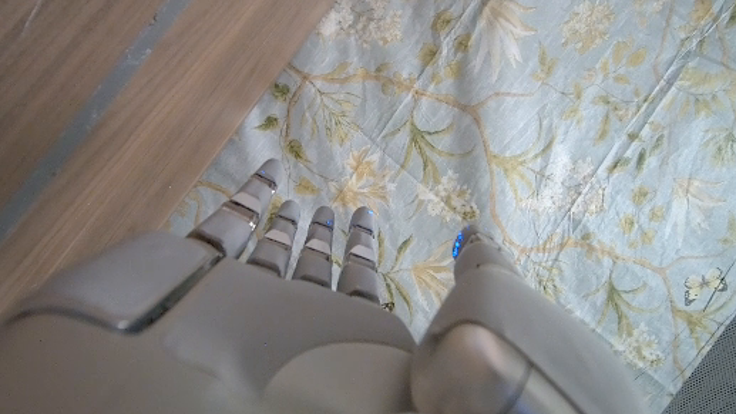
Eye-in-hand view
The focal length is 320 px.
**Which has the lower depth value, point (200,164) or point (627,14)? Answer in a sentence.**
Point (200,164) is closest.

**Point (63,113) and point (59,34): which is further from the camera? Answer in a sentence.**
Point (63,113) sits farther back.

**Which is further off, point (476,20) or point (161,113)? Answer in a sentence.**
The farther one is point (476,20).

